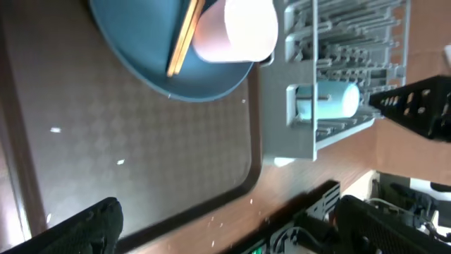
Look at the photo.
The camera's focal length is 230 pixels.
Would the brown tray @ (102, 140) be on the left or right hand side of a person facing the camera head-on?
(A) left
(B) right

B

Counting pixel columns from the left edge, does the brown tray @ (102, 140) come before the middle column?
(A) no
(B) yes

B

